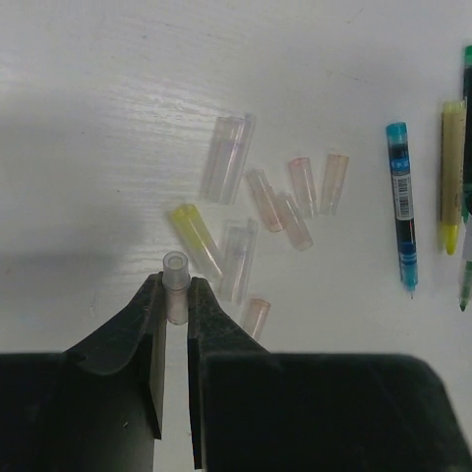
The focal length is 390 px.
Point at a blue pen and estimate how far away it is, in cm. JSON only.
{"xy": [395, 132], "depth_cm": 21.6}
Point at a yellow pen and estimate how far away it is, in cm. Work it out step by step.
Pixel: (452, 147)
Endpoints: (448, 254), (454, 101)
Apparent size = √((454 - 448)² + (254 - 101)²) = 153 px
Real size ≈ 10.2 cm
Depth = focal length · real size / apparent size = 390 · 10.2 / 153 = 26.0 cm
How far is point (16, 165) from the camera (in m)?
0.147
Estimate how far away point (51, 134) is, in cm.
14.9
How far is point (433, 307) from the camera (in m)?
0.284
